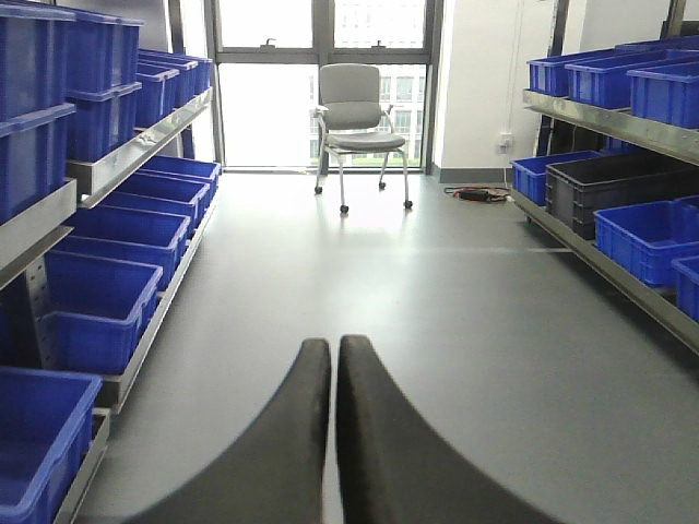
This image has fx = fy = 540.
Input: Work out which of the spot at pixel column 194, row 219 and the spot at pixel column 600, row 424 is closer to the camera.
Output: the spot at pixel column 600, row 424
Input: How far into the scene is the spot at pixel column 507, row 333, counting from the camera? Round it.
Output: around 2.0 metres
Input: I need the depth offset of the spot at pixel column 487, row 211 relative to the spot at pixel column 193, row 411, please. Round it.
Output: around 1.8 metres
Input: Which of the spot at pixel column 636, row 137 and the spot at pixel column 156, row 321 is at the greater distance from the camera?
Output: the spot at pixel column 636, row 137
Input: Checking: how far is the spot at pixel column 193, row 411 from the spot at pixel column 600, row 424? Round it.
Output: around 1.2 metres
